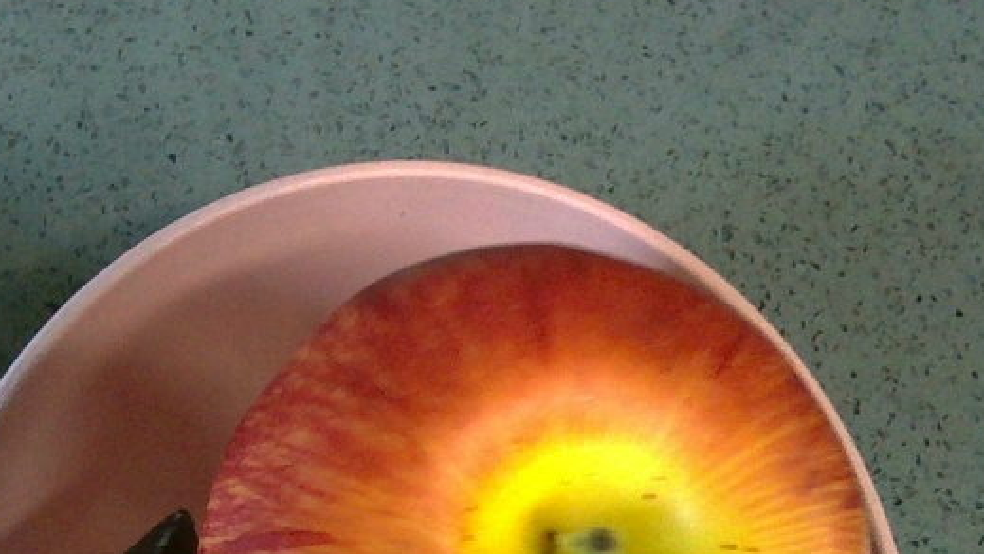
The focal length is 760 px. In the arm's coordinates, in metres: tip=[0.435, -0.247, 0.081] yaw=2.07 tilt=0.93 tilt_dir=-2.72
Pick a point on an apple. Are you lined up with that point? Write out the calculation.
Apple: at (535, 539)
Spot straight below the gripper: (467, 521)
Gap right in the image ≈ -0.001 m
Gap up in the image ≈ -0.008 m
Image right, in the arm's axes = (cos(yaw), sin(yaw)) = (cos(2.07), sin(2.07)) = (-0.479, 0.878)
Image up, in the arm's axes = (-sin(yaw), cos(yaw)) = (-0.878, -0.479)
Move = gap right · image right + gap up · image up = -0.001 · (-0.479, 0.878) + (-0.008) · (-0.878, -0.479) = (0.008, 0.003) m
New position = tip + move = (0.435, -0.247) + (0.008, 0.003) = (0.443, -0.244) m
Distance to move = √(0.008² + 0.003²) = 0.009 m
Lined up (within 0.02 m)? 0.009 < 0.02, so yes
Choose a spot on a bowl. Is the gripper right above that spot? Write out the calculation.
Bowl: at (101, 437)
Spot straight below the gripper: (467, 521)
Gap right in the image ≈ -0.053 m
Gap up in the image ≈ 0.013 m
Image right, in the arm's axes = (cos(yaw), sin(yaw)) = (cos(2.07), sin(2.07)) = (-0.479, 0.878)
Image up, in the arm's axes = (-sin(yaw), cos(yaw)) = (-0.878, -0.479)
Move = gap right · image right + gap up · image up = -0.053 · (-0.479, 0.878) + 0.013 · (-0.878, -0.479) = (0.014, -0.053) m
New position = tip + move = (0.435, -0.247) + (0.014, -0.053) = (0.449, -0.300) m
Distance to move = √(0.014² + (-0.053)²) = 0.055 m
Lined up (within 0.02 m)? 0.055 ≥ 0.02, so no
